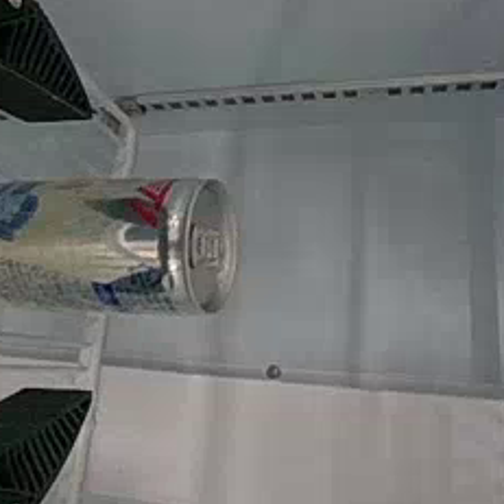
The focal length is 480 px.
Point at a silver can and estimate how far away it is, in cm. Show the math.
Location: (55, 247)
Endpoints: (61, 305), (64, 179)
Size in the image = sqrt((64 - 61)^2 + (305 - 179)^2) = 126 px
Real size ≈ 4.8 cm
Depth = focal length * real size / size in the image = 480 * 4.8 / 126 = 18.3 cm
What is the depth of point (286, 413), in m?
0.296
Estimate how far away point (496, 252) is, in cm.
30.6
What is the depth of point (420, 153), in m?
0.330
